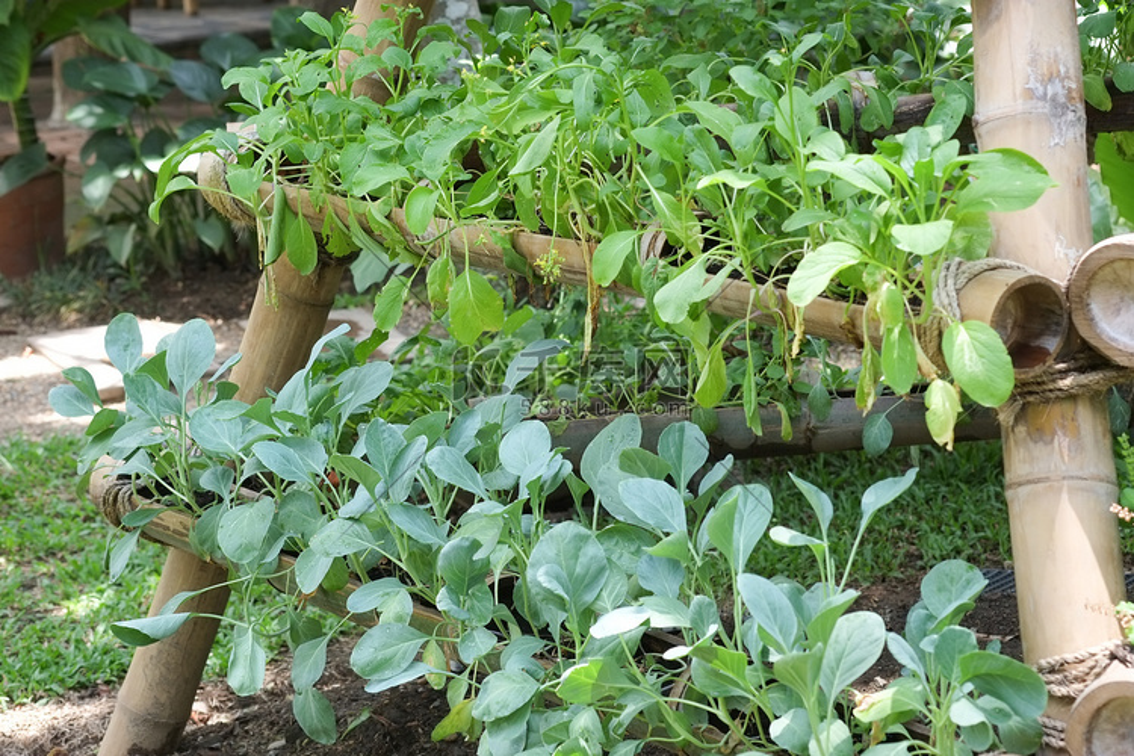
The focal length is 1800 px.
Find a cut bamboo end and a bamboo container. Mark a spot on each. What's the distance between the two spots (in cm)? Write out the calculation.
Cut bamboo end: at (1019, 313), depth ≈ 183.3 cm
Bamboo container: at (824, 319), depth ≈ 191.2 cm
Offset in the image plane ≈ 18.8 cm
Depth offset = 191.2 − 183.3 = 7.9 cm
Total distance = √(offset in the image plane² + depth offset²) = √(18.8² + 7.9²) = 20.4 cm
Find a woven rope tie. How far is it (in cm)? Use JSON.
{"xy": [951, 298], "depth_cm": 177.2}
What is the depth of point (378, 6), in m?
2.72
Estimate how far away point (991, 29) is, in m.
1.91
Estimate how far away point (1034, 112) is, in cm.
188.4
